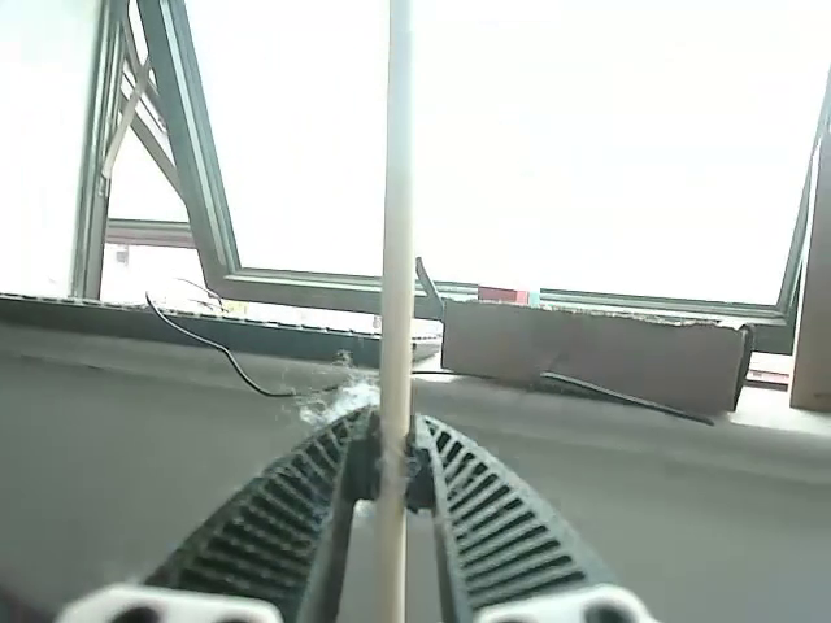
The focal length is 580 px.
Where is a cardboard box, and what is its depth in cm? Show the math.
Pixel: (688, 366)
Endpoints: (443, 341), (745, 372)
Span in the image = √((745 - 443)² + (372 - 341)²) = 304 px
Actual span ≈ 17.9 cm
Depth = focal length × actual span / span in the image = 580 × 17.9 / 304 = 34.2 cm
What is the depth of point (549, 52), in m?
0.648
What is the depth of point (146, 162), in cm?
96.2
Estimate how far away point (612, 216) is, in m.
0.723
